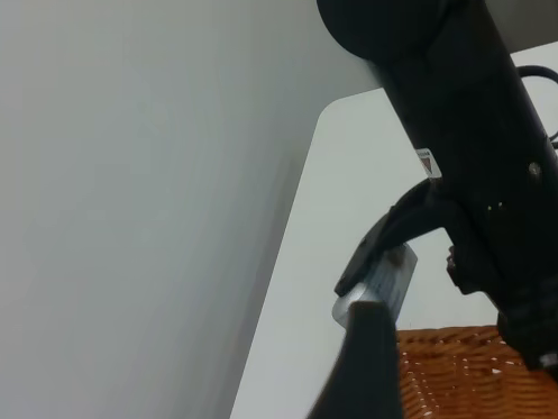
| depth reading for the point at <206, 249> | 0.74 m |
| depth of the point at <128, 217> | 0.64 m |
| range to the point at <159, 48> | 0.69 m |
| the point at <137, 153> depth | 0.65 m |
